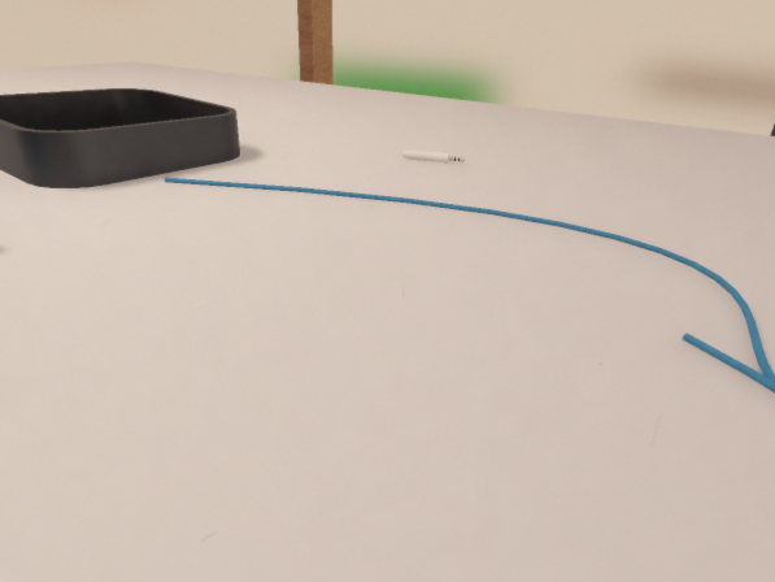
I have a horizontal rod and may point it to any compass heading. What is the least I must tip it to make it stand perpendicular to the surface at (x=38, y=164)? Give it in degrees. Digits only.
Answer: 0
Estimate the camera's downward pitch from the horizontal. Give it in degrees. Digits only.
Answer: 28
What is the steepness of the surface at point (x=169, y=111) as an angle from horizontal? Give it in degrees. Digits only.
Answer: 90
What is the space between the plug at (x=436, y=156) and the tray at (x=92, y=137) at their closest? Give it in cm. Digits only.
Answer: 13.8
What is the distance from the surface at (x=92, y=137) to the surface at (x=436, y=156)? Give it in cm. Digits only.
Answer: 25.4
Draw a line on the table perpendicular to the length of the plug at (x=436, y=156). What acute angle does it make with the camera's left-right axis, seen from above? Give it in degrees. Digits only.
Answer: 82
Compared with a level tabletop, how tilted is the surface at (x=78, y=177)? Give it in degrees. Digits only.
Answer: 90
